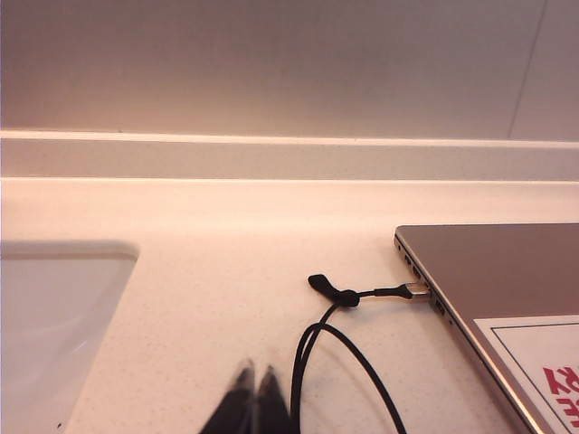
end effector lateral offset to the silver-grey laptop at (503, 280) ... Right 0.160 meters
sideways alignment to the white sticker ... Right 0.150 meters
remaining stroke from fingertips to the silver-grey laptop at (503, 280) ... 0.182 meters
